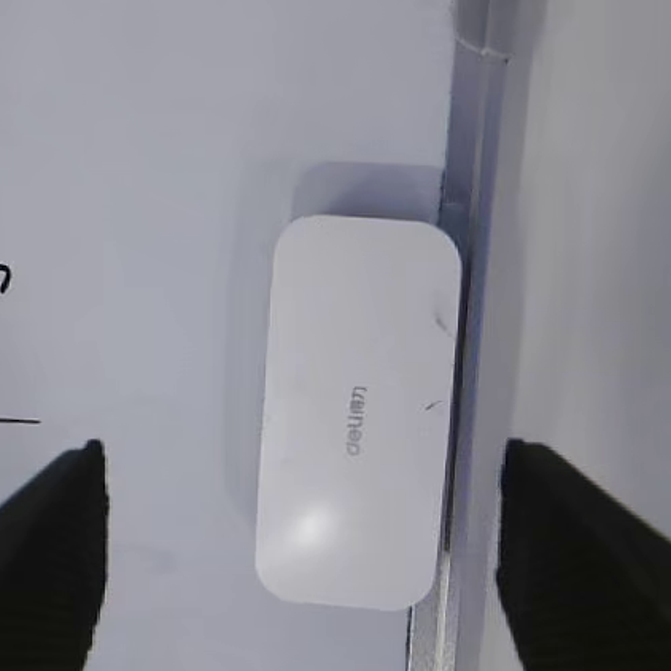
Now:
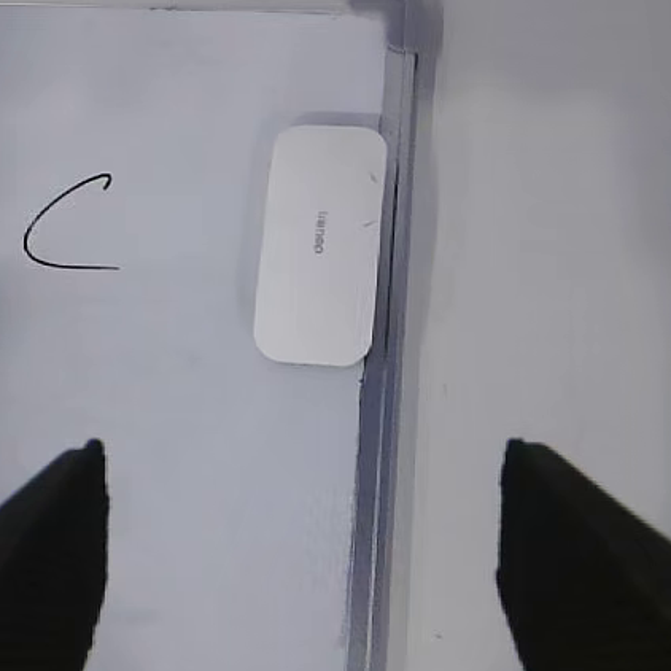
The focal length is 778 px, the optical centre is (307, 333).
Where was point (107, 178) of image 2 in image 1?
[4, 273]
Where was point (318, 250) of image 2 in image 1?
[354, 450]
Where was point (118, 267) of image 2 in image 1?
[37, 421]
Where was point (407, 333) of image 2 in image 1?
[476, 505]
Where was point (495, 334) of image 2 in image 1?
hidden
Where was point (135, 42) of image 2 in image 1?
[21, 25]
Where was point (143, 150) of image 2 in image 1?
[57, 225]
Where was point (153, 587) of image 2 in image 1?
out of view
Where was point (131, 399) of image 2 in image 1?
hidden
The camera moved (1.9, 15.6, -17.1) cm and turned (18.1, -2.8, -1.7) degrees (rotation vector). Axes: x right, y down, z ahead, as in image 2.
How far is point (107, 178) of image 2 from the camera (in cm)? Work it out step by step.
Same point in image 1: (4, 273)
Lens distortion: small
With the camera's turn undone = (4, 273) rotated by (-18.1, 2.8, 1.7) degrees = (39, 513)
Disparity in y = 513 - 178 = 335 px
Pixels from centre = 513 - 333 = 180 px
Depth = (focal length * move down - pixels from centre * move ahead) / disparity = (778 * 15.6 - 180 * (-17.1)) / 335 = (12136.8 - (-3078)) / 335 = 15214.8 / 335 = 45.4 cm
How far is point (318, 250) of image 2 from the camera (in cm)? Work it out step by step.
Same point in image 1: (354, 450)
Lens distortion: small
With the camera's turn undone = (354, 450) rotated by (-18.1, 2.8, 1.7) degrees = (392, 727)
Disparity in y = 727 - 250 = 477 px
Pixels from centre = 727 - 333 = 394 px
Depth = (focal length * move down - pixels from centre * move ahead) / disparity = (778 * 15.6 - 394 * (-17.1)) / 477 = (12136.8 - (-6737.4)) / 477 = 18874.2 / 477 = 39.6 cm
